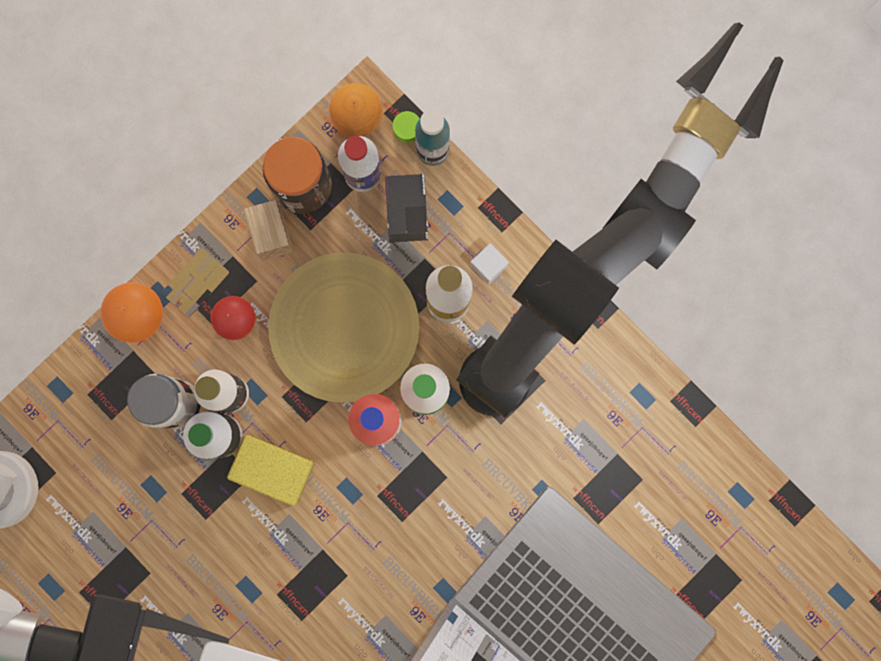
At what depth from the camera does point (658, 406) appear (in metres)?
1.618

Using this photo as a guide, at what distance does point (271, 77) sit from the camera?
2.493 meters

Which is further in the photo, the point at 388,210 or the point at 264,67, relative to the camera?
the point at 264,67

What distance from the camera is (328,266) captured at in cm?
162.4

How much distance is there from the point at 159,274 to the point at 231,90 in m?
0.961

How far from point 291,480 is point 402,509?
0.160 meters

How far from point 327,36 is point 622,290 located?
840mm

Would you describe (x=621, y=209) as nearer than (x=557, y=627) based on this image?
Yes

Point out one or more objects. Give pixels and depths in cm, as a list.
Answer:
- card [194, 282]: 163.3 cm
- sponge [270, 470]: 157.0 cm

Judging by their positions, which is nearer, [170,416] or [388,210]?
[170,416]

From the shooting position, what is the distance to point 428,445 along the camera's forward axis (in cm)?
161.2

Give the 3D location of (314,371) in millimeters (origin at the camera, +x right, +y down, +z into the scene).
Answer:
(-176, 57, 1613)

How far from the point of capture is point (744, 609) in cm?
159.1

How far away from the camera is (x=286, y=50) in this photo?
8.198ft

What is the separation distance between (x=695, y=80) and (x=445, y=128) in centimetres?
34.9

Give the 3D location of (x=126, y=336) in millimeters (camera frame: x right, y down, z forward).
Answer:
(-427, 9, 1567)

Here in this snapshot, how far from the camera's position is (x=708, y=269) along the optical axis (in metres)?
2.453

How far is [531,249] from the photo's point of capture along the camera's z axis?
64.55 inches
